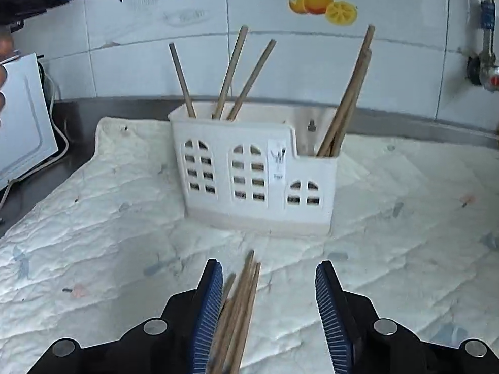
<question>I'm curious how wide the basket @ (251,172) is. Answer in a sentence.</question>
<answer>Side to side, the width of the basket @ (251,172) is about 185 mm.</answer>
